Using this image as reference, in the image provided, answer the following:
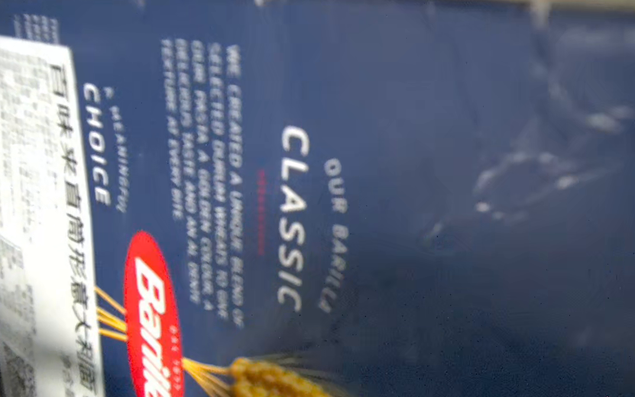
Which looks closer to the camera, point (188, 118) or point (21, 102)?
point (188, 118)

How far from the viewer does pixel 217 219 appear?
0.262 feet

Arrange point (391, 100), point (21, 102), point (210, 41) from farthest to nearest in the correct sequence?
point (21, 102) > point (210, 41) > point (391, 100)

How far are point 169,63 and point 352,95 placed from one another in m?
0.04

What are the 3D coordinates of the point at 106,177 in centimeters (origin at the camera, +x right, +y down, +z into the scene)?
(-4.7, -0.4, 10.5)

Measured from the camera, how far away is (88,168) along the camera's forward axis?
0.359 ft

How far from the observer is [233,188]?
0.252ft

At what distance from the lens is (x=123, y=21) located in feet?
0.30

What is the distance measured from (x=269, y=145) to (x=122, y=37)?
0.04 m

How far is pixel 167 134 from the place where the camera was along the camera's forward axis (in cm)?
8.8

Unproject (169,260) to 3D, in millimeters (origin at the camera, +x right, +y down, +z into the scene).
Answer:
(-30, 13, 91)

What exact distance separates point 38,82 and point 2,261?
6.3 centimetres

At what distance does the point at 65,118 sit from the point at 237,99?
0.06 m

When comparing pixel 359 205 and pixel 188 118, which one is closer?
pixel 359 205

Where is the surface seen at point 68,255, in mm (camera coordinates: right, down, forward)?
(-65, 15, 122)

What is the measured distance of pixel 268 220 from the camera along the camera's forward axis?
0.07m

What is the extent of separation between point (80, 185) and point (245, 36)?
0.218 feet

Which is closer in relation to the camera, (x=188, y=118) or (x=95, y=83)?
(x=188, y=118)

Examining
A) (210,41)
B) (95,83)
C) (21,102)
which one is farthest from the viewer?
(21,102)

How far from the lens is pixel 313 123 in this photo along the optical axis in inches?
2.50

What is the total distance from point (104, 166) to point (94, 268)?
26mm

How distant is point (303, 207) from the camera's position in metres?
0.07

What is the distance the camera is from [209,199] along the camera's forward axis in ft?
0.27
